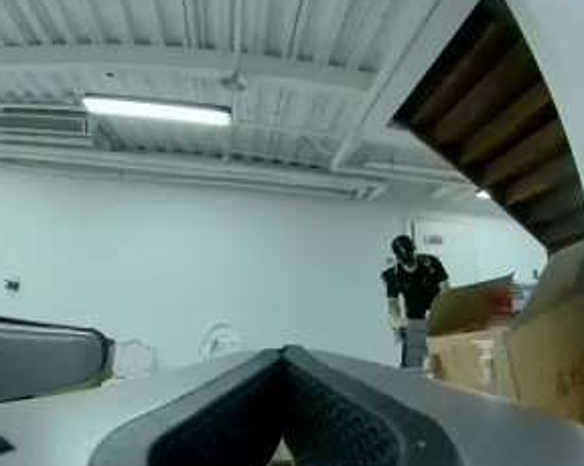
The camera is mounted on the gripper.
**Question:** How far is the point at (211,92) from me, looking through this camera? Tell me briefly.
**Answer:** 2.34 m.

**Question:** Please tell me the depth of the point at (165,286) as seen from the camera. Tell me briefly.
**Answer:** Approximately 2.99 m.

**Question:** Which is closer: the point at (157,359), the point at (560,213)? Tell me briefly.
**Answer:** The point at (560,213), I think.

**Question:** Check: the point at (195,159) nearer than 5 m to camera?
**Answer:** Yes.

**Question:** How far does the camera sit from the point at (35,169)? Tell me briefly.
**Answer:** Approximately 2.98 m.

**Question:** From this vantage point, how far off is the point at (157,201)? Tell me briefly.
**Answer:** About 3.19 m.

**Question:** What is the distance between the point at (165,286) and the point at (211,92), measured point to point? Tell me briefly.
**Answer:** approx 1.95 m

